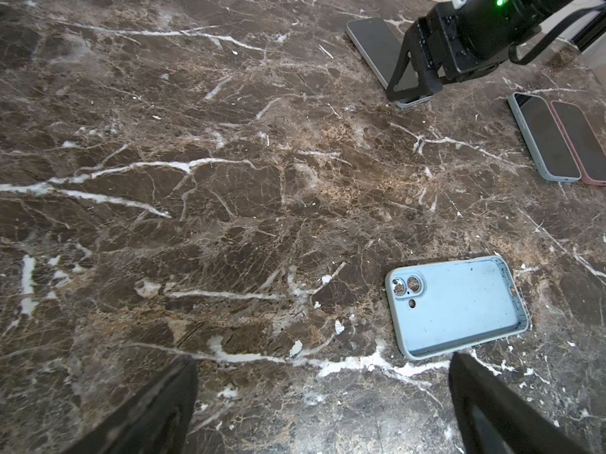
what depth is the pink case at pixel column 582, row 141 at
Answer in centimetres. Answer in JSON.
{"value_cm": 37.4}
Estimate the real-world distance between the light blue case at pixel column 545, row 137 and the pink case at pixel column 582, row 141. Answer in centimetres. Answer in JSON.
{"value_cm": 8.5}
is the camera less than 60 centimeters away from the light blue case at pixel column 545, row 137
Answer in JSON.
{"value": true}
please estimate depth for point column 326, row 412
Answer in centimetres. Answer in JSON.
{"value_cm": 19.0}
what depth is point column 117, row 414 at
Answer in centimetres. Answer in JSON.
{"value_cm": 7.3}
